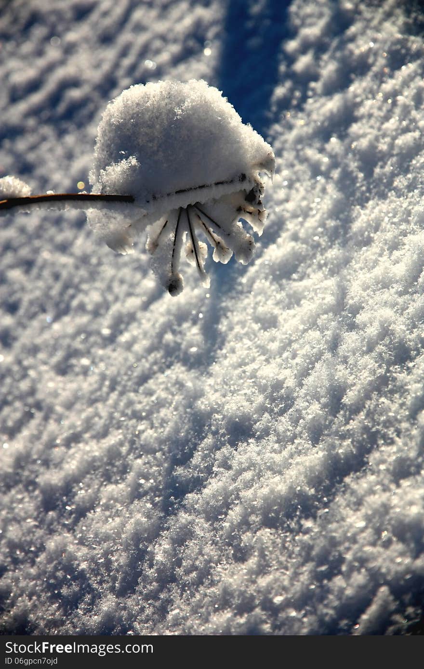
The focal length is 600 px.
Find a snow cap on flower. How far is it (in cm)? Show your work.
Position in the image: (180, 174)
Edges: (146, 85), (206, 282)
Size in the image = √((206 − 146)² + (282 − 85)²) = 206 px
True size ≈ 6.0 cm
Distance from the camera = focal length × true size ÷ size in the image = 600 × 6.0 ÷ 206 = 17.5 cm
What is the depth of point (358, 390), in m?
0.196
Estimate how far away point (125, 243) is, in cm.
17.7
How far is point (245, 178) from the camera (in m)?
0.173
